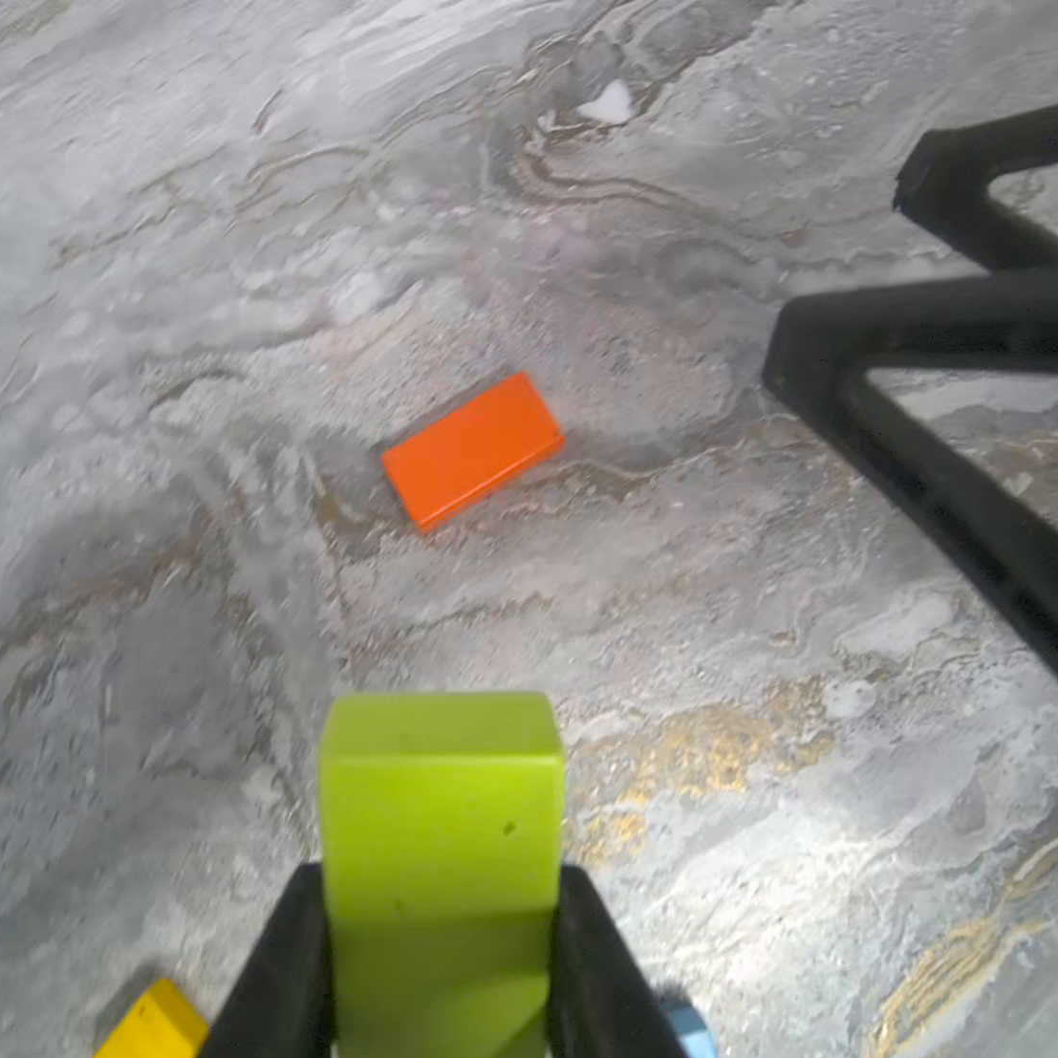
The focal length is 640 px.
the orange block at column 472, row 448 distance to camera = 22.4 cm
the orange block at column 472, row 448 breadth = 3.0 cm
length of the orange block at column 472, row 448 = 6.0 cm
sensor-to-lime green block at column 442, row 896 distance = 7.9 cm
